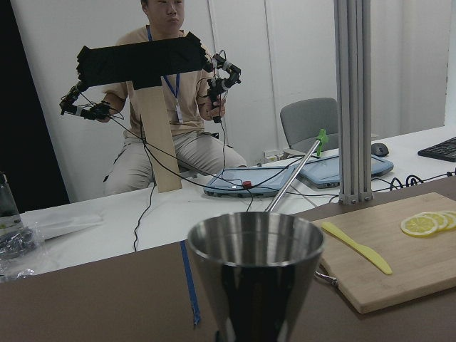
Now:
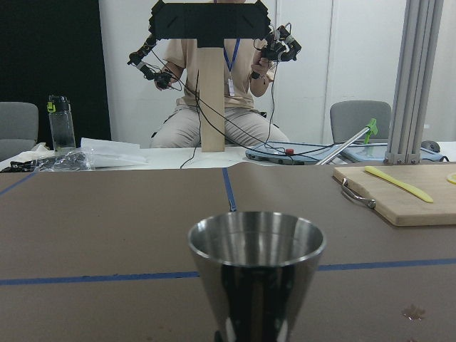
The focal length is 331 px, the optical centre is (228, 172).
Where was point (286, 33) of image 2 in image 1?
[222, 60]
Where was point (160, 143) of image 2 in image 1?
[114, 189]
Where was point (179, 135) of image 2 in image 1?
[133, 175]
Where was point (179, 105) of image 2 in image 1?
[127, 138]
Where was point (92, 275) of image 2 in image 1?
out of view
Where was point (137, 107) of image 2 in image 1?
[83, 138]
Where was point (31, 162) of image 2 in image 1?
out of view
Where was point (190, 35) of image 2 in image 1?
[124, 79]
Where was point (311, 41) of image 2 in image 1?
[251, 45]
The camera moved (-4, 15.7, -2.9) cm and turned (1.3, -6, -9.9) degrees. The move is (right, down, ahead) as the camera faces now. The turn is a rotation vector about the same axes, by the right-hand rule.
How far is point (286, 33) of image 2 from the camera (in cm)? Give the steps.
Match in image 1: (222, 60)
Lens distortion: small
Corrected for the turn = (222, 60) rotated by (-1.3, 6, 9.9) degrees = (275, 71)
Disparity in y = 71 - 33 = 38 px
Pixels from centre = 71 - 172 = -101 px
Depth = (focal length * move down - pixels from centre * move ahead) / disparity = (331 * 15.7 - (-101) * (-2.9)) / 38 = (5196.7 - 292.9) / 38 = 4903.8 / 38 = 129.0 cm
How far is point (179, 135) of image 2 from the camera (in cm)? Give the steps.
Match in image 1: (133, 175)
Lens distortion: small
Corrected for the turn = (133, 175) rotated by (-1.3, 6, 9.9) degrees = (170, 169)
Disparity in y = 169 - 135 = 34 px
Pixels from centre = 169 - 172 = -3 px
Depth = (focal length * move down - pixels from centre * move ahead) / disparity = (331 * 15.7 - (-3) * (-2.9)) / 34 = (5196.7 - 8.7) / 34 = 5188 / 34 = 152.6 cm
